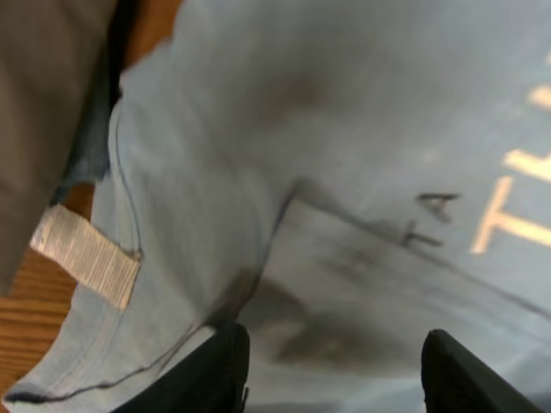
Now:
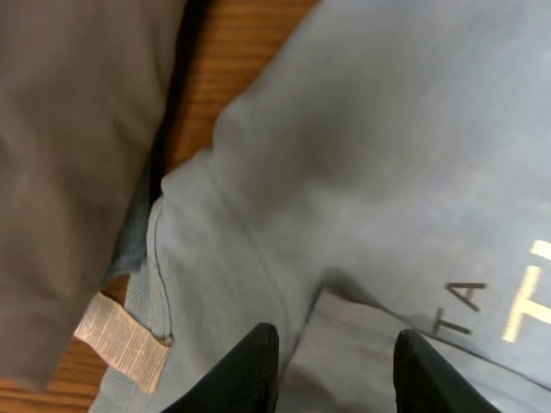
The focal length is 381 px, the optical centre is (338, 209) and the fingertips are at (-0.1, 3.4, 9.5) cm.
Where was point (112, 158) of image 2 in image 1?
[61, 41]
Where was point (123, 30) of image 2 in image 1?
out of view
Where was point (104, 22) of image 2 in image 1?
out of view
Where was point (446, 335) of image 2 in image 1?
[417, 247]
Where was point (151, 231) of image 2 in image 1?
[112, 136]
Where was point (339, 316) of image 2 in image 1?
[309, 225]
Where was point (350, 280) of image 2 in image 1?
[322, 190]
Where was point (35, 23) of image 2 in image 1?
out of view
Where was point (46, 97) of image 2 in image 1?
out of view
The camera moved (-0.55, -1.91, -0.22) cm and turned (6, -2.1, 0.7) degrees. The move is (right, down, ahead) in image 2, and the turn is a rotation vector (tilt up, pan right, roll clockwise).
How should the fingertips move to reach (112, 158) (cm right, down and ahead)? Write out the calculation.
Same point in image 1: (61, 41)
Lens distortion: small
Without the rotation = (61, 41) rotated by (-6, 2.1, -0.7) degrees = (90, 93)
Disparity in y = 93 - 158 = -65 px
Pixels from centre = 93 - 209 = -116 px
Depth = (focal length * move down - pixels from centre * move ahead) / disparity = (381 * (-1.91) - (-116) * (-0.22)) / (-65) = (-727.71 - 25.52) / (-65) = -753.23 / (-65) = 11.6 cm
Right of the camera = (x - centre x) * depth / focal length = (112 - 338) * 11.6 / 381 = -6.9 cm
Down from the camera = (y - centre y) * depth / focal length = (158 - 209) * 11.6 / 381 = -1.6 cm
Offset = (right, down, depth) - fingertips = (-6.9, -1.6, 11.6) - (-0.1, 3.4, 9.5) = (-6.8, -5.0, 2.1) cm
Is that point where the fingertips would close? no
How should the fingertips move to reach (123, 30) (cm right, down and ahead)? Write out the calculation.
Same point in image 1: out of view, so can't triangulate
Depth ≈ 9.8 cm
Right of the camera ≈ -5.7 cm
Down from the camera ≈ -4.7 cm
Offset = (right, down, depth) - fingertips = (-5.7, -4.7, 9.8) - (-0.1, 3.4, 9.5) = (-5.6, -8.1, 0.3) cm
Is that point where the fingertips would close? no
